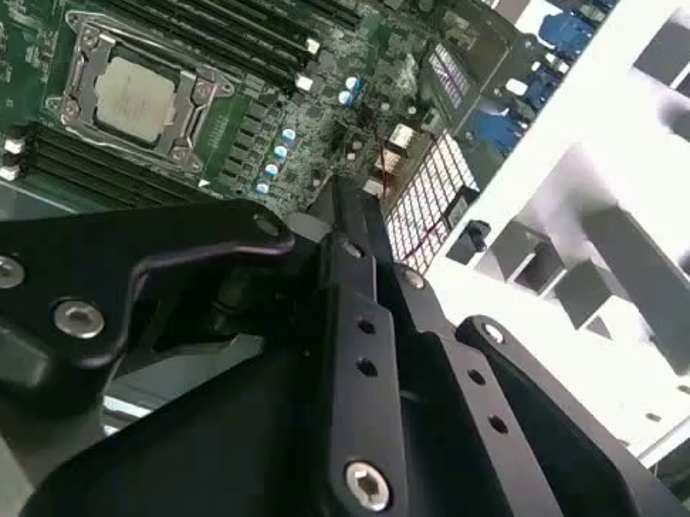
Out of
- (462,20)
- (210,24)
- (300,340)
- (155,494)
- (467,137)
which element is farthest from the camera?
(210,24)

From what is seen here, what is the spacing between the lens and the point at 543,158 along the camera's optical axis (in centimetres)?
19.7

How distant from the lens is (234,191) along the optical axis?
370mm

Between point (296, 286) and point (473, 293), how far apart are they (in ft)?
1.132

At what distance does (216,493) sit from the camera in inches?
2.53

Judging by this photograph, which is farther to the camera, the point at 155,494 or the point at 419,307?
the point at 419,307

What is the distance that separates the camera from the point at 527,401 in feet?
0.366

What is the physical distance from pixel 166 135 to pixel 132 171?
0.039 metres

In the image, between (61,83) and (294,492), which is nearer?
(294,492)

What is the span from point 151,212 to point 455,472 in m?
0.066

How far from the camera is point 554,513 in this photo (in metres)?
0.075

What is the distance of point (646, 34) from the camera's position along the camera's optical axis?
0.174 meters

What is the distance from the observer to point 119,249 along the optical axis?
0.087 m

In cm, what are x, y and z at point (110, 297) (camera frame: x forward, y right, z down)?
(7.7, -3.3, 0.6)

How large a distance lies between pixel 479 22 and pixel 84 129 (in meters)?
0.240

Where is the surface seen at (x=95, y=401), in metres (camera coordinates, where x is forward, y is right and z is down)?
(0.073, -0.033, 0.019)

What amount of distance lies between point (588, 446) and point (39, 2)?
34.2 cm

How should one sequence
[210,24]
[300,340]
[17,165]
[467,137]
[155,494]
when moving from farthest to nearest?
[17,165]
[210,24]
[467,137]
[300,340]
[155,494]

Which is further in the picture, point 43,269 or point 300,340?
point 300,340

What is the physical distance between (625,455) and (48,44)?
13.59 inches

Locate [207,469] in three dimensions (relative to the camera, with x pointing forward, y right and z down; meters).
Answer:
(0.066, -0.016, 0.025)

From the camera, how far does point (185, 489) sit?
6.2 cm

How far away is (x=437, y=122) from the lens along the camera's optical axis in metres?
0.316
